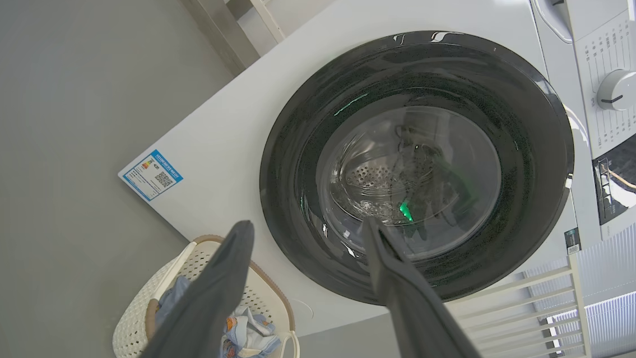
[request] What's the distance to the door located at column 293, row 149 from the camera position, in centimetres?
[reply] 40.7 centimetres.
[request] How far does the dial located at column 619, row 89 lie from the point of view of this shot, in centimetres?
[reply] 34.3 centimetres.
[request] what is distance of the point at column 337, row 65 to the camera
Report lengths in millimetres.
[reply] 346 millimetres.
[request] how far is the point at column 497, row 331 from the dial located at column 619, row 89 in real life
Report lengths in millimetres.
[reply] 1884 millimetres.
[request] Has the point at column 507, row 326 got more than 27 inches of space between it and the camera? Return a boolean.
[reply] True
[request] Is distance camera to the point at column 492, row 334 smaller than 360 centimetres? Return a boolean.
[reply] True
